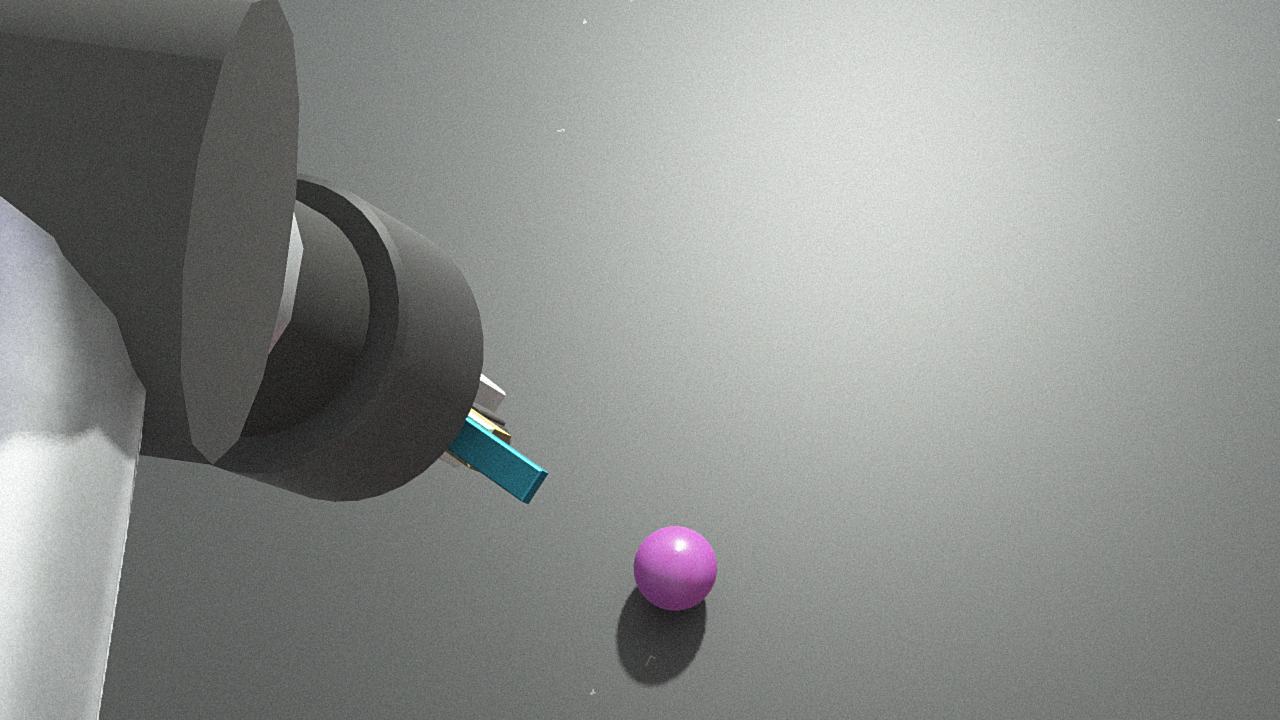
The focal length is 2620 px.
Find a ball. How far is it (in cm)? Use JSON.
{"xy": [675, 568], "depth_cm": 87.2}
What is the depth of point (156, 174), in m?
0.504
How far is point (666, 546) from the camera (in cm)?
87.5
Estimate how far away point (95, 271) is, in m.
0.506
